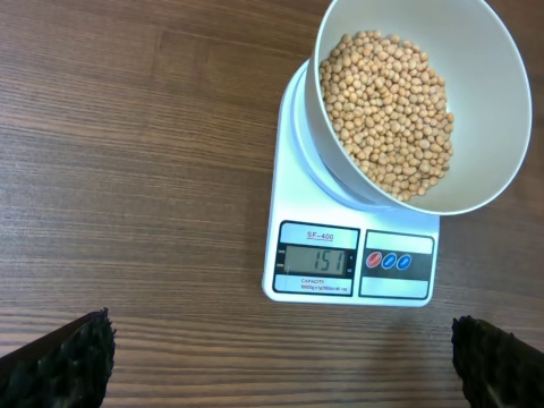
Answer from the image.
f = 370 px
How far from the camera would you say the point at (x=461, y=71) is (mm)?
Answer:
I'd say 286 millimeters.
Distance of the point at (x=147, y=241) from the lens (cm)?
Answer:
Its depth is about 27.4 centimeters.
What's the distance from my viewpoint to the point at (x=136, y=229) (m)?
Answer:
Close to 0.273 meters.
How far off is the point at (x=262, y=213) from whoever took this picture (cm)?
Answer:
I'd say 29.8 centimeters.
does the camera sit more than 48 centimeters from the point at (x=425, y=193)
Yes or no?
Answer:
no
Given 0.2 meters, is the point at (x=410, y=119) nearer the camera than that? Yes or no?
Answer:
no
